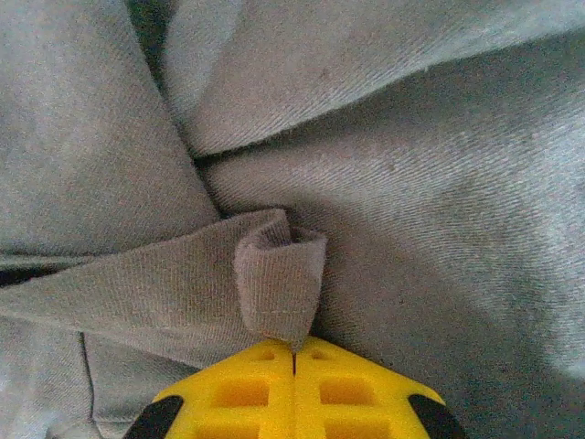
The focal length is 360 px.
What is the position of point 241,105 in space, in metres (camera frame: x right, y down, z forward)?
(-0.010, -0.024, 0.076)

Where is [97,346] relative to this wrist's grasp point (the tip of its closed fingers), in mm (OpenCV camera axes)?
(-60, 3, 16)

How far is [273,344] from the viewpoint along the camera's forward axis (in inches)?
3.32

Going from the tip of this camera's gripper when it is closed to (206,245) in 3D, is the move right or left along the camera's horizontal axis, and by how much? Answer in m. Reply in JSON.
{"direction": "left", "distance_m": 0.021}

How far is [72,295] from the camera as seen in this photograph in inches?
3.44

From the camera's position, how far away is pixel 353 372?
0.071 metres

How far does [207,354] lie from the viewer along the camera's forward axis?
0.315 feet

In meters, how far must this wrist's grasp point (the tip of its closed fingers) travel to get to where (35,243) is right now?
0.074

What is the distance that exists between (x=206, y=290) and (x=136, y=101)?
0.154 ft

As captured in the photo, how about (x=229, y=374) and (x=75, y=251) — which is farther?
(x=75, y=251)

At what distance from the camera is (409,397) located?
6.2 cm

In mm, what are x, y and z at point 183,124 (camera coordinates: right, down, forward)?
(-25, -23, 86)

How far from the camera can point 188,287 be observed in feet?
0.284

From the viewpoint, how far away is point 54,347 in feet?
0.367

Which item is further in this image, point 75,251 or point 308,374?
point 75,251

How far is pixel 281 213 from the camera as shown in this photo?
0.264ft

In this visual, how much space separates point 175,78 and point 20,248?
0.061m

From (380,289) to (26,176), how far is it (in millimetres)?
89

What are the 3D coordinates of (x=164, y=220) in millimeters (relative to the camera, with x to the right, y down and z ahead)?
(-31, 0, 89)

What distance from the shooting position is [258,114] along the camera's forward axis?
0.242 feet

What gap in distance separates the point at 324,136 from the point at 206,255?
39mm

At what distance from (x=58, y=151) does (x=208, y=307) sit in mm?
52

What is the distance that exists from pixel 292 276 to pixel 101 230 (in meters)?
0.051
